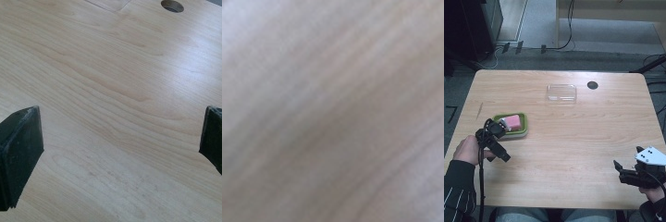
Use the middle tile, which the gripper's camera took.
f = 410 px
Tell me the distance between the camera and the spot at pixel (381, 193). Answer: 5.6 inches
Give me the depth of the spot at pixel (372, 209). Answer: 5.6 inches
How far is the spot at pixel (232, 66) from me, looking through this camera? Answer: 5.2 inches
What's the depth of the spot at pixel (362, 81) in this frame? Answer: 5.3 inches
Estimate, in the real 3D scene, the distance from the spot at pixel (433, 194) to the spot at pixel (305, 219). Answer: 1.8 inches
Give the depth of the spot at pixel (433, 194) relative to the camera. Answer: 5.6 inches
